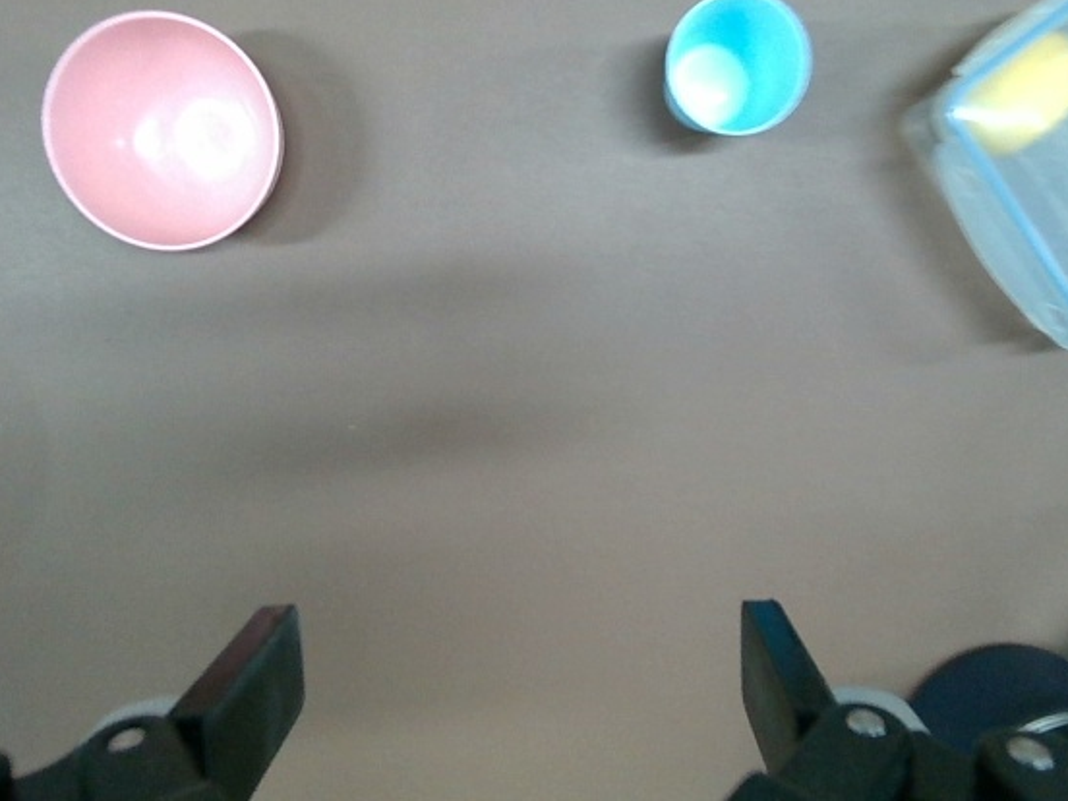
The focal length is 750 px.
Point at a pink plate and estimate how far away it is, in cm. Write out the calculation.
Position in the image: (163, 122)
Edges: (80, 210), (240, 50)
Apparent size = √((240 - 80)² + (210 - 50)²) = 226 px
True size ≈ 13.6 cm
Distance = focal length · true size / apparent size = 750 · 13.6 / 226 = 45.1 cm
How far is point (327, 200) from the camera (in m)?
0.495
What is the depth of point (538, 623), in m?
0.548
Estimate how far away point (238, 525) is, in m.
0.532
